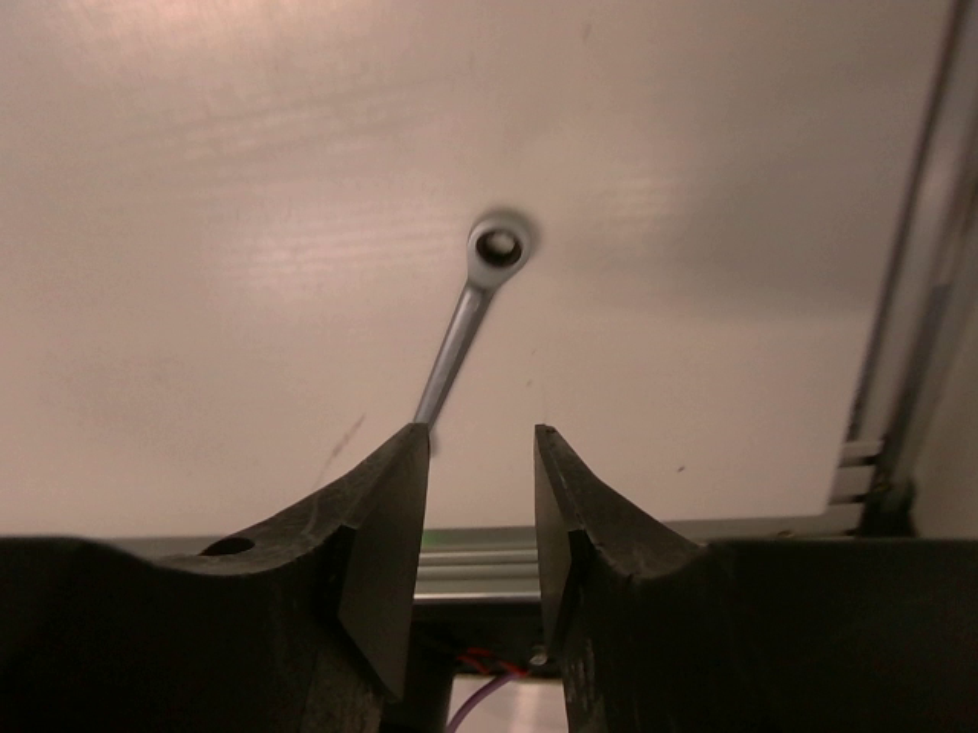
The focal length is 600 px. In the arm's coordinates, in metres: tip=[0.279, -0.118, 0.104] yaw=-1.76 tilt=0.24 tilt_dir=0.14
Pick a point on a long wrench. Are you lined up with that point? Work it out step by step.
Long wrench: pixel (462, 321)
Spot straight below the gripper: (507, 272)
Offset right in the image ≈ -0.018 m
Offset up in the image ≈ -0.024 m
Image right, in the arm's axes = (cos(yaw), sin(yaw)) = (cos(-1.76), sin(-1.76)) = (-0.188, -0.982)
Image up, in the arm's axes = (-sin(yaw), cos(yaw)) = (0.982, -0.188)
Move = offset right × image right + offset up × image up = -0.018 × (-0.188, -0.982) + (-0.024) × (0.982, -0.188) = (-0.020, 0.022) m
Target = tip + move = (0.279, -0.118) + (-0.020, 0.022) = (0.259, -0.096) m
Distance to move = √((-0.020)² + 0.022²) = 0.030 m
Lined up (within 0.02 m)? 0.030 ≥ 0.02, so no
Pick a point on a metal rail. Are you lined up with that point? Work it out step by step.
Metal rail: pixel (916, 292)
Spot straight below the gripper: (507, 272)
Offset right in the image ≈ 0.151 m
Offset up in the image ≈ -0.006 m
Image right, in the arm's axes = (cos(yaw), sin(yaw)) = (cos(-1.76), sin(-1.76)) = (-0.188, -0.982)
Image up, in the arm's axes = (-sin(yaw), cos(yaw)) = (0.982, -0.188)
Move = offset right × image right + offset up × image up = 0.151 × (-0.188, -0.982) + (-0.006) × (0.982, -0.188) = (-0.034, -0.147) m
Target = tip + move = (0.279, -0.118) + (-0.034, -0.147) = (0.245, -0.265) m
Distance to move = √((-0.034)² + (-0.147)²) = 0.151 m
Lined up (within 0.02 m)? 0.151 ≥ 0.02, so no
